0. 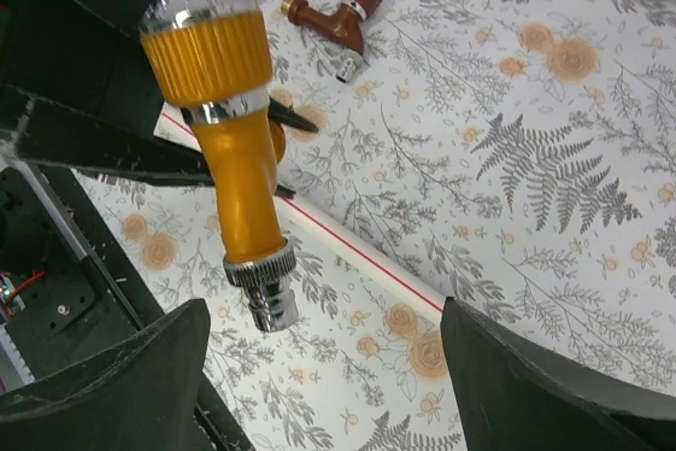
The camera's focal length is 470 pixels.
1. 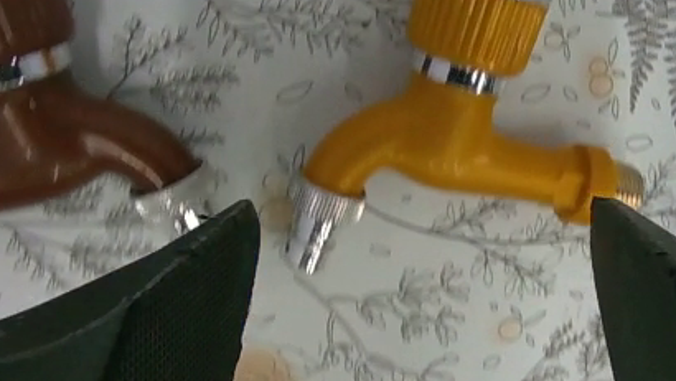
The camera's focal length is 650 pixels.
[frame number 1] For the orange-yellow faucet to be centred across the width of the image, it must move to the left.
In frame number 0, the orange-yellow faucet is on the left.
